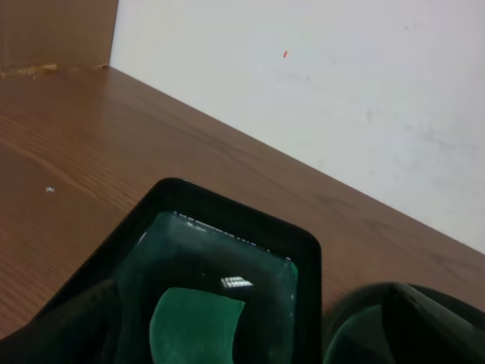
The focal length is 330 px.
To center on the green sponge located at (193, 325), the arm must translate left.
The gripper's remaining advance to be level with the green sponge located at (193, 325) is ten centimetres.
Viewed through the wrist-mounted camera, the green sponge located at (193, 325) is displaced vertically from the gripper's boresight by thirteen centimetres down.
